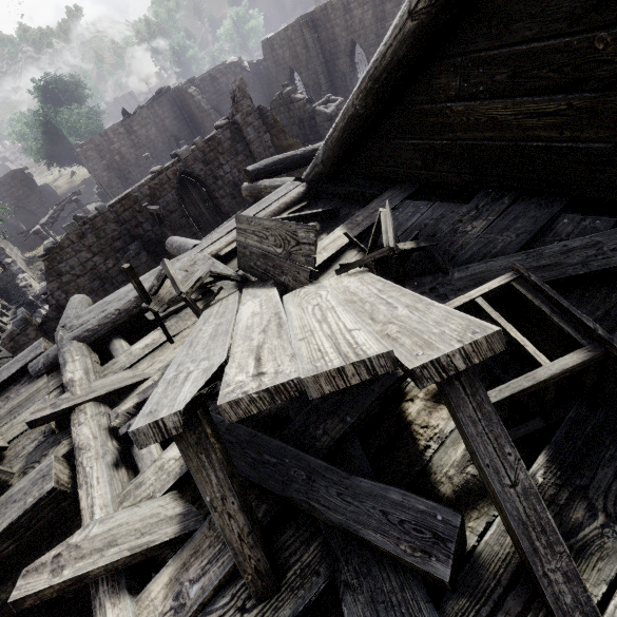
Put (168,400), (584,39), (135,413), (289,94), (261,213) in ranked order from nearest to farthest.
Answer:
(168,400), (584,39), (135,413), (261,213), (289,94)

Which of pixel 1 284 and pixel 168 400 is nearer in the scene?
pixel 168 400

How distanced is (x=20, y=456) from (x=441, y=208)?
5022mm

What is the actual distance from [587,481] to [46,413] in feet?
13.6

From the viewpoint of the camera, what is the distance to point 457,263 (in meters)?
2.83

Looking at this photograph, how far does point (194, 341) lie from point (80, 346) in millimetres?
3052

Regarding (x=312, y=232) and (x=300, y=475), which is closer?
(x=300, y=475)

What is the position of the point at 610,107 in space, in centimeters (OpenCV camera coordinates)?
(211, -141, 246)

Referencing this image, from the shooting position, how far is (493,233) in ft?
9.70

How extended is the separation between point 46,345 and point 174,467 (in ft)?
11.7

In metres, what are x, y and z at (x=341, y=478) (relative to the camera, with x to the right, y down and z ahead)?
(0.17, 0.87, 1.72)

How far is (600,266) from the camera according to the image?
2.22 m

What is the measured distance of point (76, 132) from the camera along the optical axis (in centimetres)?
3950

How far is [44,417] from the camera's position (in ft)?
10.5

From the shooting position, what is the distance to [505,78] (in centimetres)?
284

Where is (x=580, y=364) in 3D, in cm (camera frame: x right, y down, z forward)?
(114, 24, 144)

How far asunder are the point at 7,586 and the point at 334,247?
427cm

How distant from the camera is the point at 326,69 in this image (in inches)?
1167

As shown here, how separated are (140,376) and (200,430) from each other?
269cm

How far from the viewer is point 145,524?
7.06ft

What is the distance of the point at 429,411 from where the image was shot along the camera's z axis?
6.81 ft

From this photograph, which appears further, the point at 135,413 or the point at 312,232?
the point at 135,413

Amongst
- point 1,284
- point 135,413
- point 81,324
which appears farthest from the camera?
point 1,284
